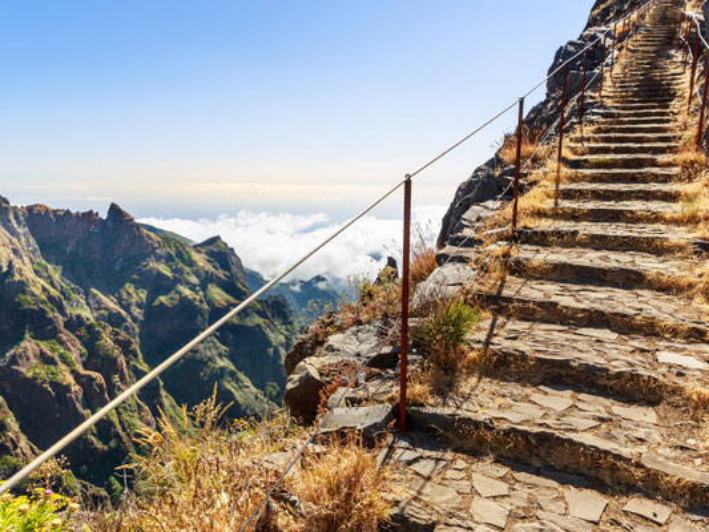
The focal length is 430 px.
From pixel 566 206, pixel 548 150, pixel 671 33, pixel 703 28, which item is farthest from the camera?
pixel 671 33

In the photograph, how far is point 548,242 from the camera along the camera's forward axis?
6.50m

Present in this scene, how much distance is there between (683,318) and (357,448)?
3762mm

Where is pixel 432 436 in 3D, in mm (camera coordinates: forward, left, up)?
(3583, -654, -1419)

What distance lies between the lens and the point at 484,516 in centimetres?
275

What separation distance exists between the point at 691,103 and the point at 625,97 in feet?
7.84

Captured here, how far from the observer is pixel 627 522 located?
2.67m

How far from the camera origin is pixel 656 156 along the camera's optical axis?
8626mm

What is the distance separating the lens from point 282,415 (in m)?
5.05

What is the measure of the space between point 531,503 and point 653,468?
34.7 inches

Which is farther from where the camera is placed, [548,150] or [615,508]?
[548,150]

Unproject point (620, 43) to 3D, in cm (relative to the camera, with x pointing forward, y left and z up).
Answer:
(1943, -1209, 1012)

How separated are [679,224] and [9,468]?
9497 centimetres

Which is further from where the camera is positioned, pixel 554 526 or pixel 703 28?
pixel 703 28

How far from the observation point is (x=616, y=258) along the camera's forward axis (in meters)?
5.76

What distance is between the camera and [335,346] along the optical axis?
20.2ft

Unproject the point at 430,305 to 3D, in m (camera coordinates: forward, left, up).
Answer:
(5.05, -0.89, -0.46)

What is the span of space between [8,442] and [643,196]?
95.9m

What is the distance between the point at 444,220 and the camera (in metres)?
11.8

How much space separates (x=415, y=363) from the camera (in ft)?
14.2

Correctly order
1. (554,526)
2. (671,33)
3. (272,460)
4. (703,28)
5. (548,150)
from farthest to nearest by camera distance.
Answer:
(671,33), (703,28), (548,150), (272,460), (554,526)

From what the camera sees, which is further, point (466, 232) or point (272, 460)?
point (466, 232)

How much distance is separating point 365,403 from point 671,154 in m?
8.59
